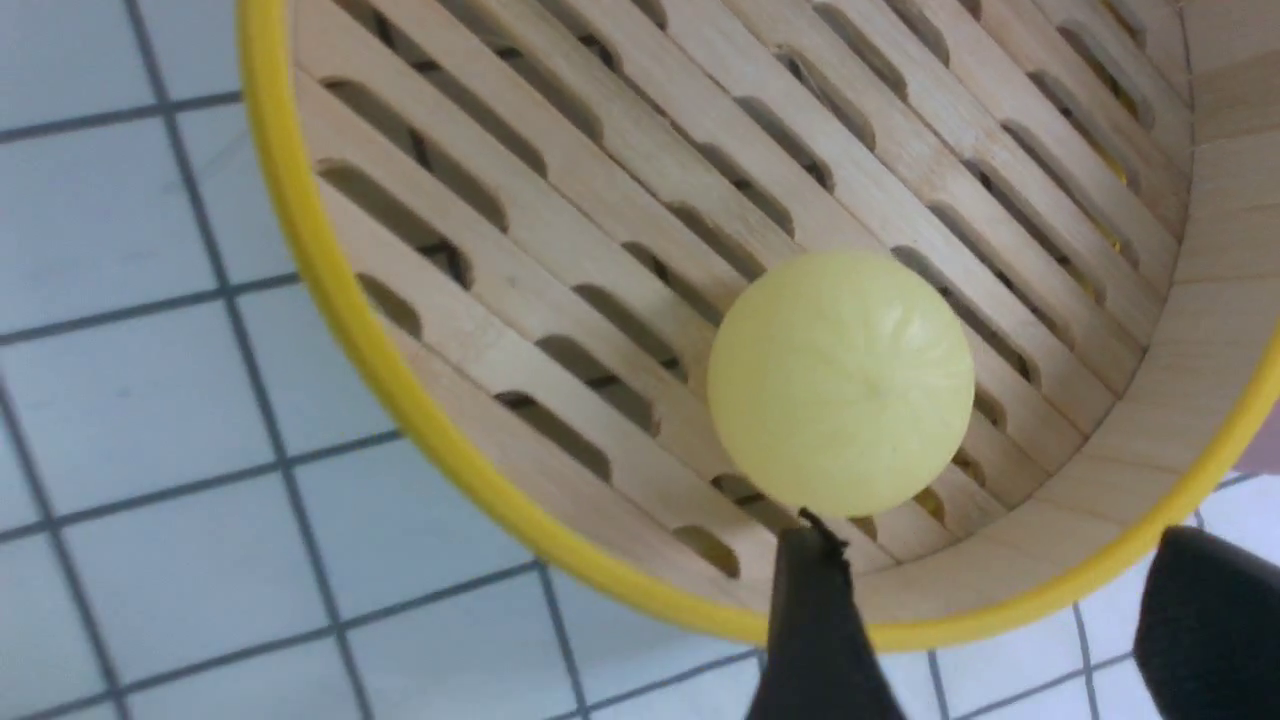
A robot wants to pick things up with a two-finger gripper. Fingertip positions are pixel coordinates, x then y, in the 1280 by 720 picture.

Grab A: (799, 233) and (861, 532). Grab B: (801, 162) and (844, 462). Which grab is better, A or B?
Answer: A

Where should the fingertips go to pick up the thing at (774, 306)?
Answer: [[786, 215], [835, 564]]

